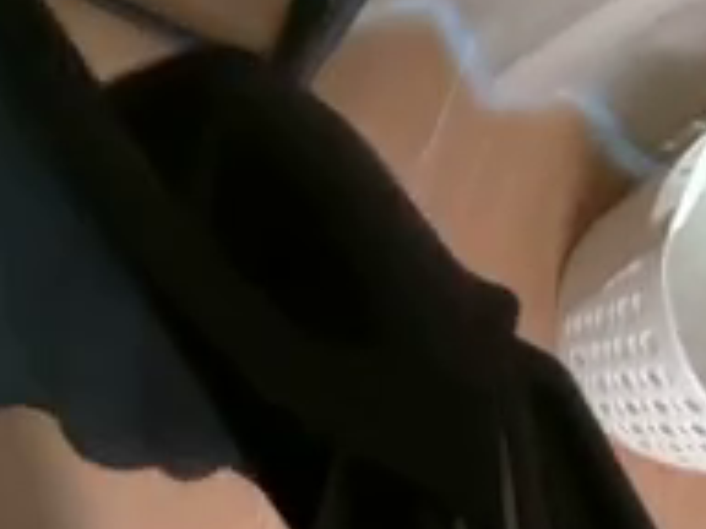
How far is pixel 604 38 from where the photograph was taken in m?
1.182

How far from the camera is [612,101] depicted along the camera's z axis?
1337mm

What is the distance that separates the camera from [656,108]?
129.7 cm

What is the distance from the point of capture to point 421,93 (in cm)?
135.4

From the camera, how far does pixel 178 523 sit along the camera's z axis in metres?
1.214

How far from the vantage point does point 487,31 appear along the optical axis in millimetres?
1311

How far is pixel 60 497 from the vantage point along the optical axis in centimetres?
119.2

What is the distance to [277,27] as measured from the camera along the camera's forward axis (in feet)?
4.373

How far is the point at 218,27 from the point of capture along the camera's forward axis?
1.316 metres
